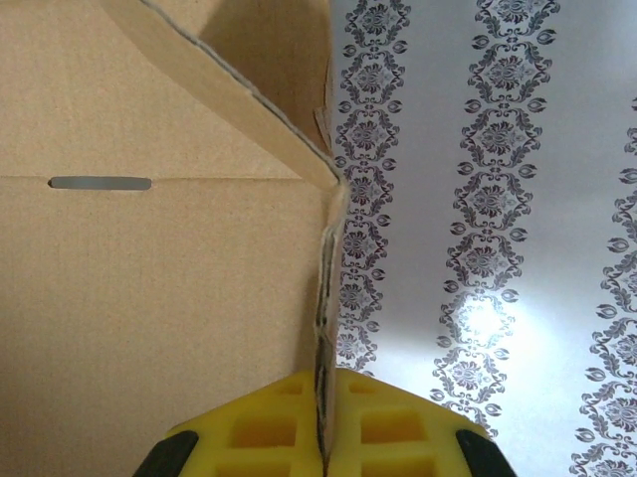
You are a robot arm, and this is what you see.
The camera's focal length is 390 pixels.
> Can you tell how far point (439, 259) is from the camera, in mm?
The depth is 402 mm.
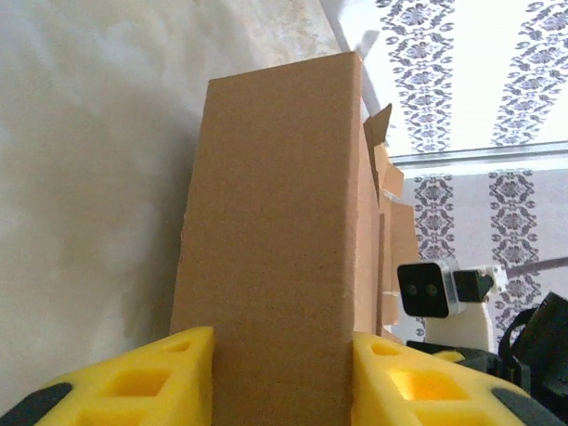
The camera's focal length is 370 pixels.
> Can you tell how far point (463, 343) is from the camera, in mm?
The depth is 261 mm.
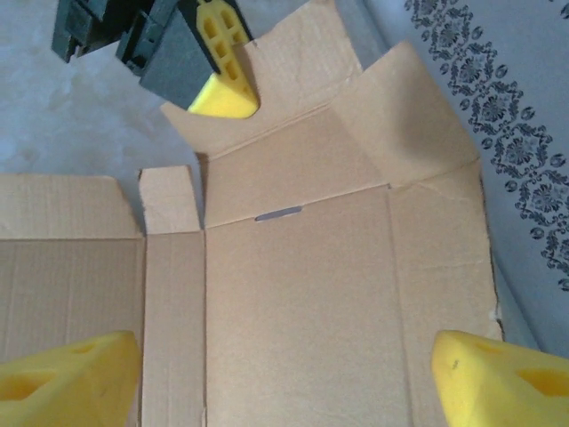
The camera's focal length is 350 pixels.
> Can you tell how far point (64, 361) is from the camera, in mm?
The depth is 73 mm.
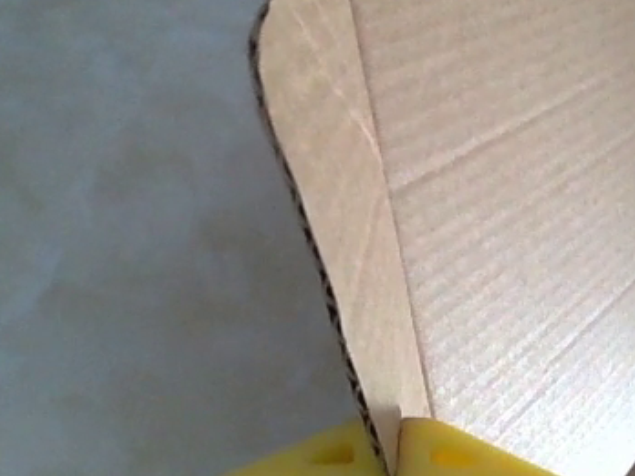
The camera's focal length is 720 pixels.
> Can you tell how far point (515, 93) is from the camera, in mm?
The depth is 122 mm.
